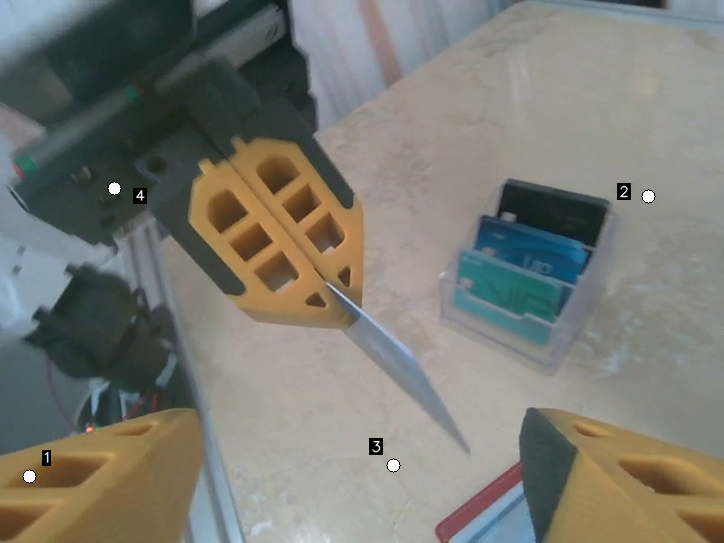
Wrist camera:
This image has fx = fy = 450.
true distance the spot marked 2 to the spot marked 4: 0.44 m
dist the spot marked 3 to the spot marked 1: 0.31 m
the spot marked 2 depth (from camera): 0.40 m
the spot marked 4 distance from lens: 0.14 m
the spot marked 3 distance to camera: 0.34 m
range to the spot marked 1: 0.07 m
